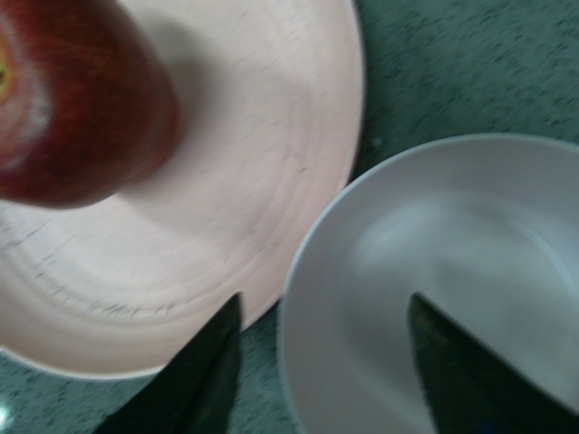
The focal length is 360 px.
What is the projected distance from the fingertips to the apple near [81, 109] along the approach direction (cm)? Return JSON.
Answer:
{"result_cm": 3.4}
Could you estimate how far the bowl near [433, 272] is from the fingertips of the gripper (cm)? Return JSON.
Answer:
{"result_cm": 6.4}
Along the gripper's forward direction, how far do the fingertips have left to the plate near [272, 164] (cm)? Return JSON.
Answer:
{"result_cm": 7.5}
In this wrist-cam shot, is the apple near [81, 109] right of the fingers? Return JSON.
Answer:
{"result": false}
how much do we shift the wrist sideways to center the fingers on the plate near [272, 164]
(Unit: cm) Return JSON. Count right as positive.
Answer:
{"right_cm": -1.6}
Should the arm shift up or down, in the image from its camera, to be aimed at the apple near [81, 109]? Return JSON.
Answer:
{"result": "up"}
